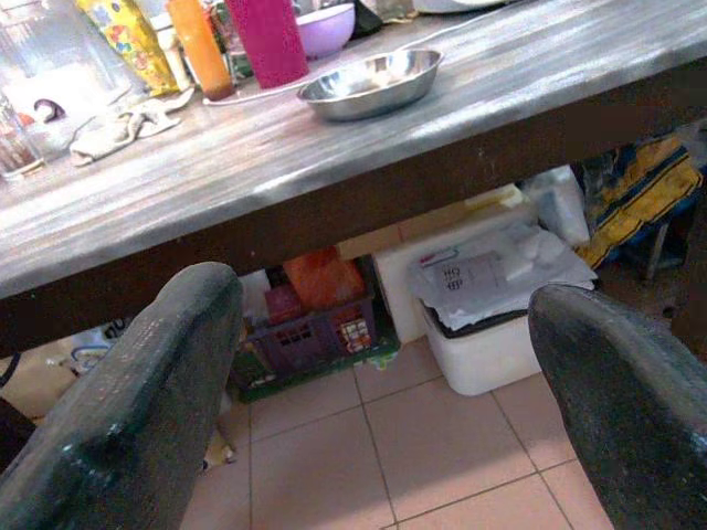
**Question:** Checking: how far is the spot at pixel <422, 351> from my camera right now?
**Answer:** 1.125 meters

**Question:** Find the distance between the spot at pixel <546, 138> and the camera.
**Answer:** 0.436 meters

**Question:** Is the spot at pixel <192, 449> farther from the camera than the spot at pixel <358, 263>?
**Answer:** no

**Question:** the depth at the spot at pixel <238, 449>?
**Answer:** 1.036 meters

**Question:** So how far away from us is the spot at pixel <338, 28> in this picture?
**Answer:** 0.765 meters

